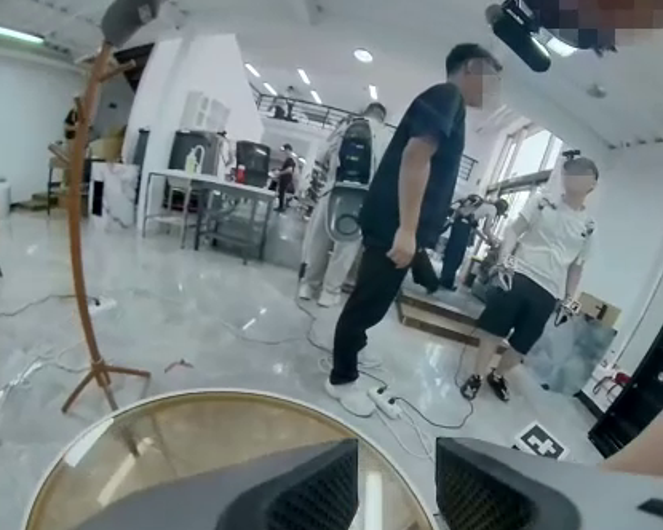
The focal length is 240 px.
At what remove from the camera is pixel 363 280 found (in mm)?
934

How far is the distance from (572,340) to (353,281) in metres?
2.175

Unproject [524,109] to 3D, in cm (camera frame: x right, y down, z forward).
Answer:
(200.0, -192.2, 202.4)

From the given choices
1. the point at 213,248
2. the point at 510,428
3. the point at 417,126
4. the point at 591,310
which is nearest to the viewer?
the point at 417,126

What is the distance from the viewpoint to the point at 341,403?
1006 mm

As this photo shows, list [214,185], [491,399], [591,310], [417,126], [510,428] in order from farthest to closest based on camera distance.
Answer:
[214,185]
[591,310]
[491,399]
[510,428]
[417,126]

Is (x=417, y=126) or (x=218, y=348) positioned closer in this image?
(x=417, y=126)

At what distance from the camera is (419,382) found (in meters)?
1.268

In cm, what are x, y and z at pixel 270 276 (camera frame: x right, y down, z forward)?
(-61.0, 11.1, 248.3)

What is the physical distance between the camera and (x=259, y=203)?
9.243 ft

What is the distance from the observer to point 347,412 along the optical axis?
96.4 centimetres

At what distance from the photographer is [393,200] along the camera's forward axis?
856mm

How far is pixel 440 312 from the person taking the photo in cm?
223.5

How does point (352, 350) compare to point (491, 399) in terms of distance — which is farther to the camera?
point (491, 399)

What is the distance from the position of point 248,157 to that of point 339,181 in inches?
62.88

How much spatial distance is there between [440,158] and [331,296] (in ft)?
5.045

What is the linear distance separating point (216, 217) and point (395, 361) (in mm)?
2544

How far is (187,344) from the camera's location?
1.202 meters

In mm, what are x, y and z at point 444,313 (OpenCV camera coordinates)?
(1145, 475, 2223)

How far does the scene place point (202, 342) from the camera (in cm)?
124.6

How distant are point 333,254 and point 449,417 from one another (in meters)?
1.475

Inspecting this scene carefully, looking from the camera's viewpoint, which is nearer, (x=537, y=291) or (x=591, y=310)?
(x=537, y=291)

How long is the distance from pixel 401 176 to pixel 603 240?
290.2 cm
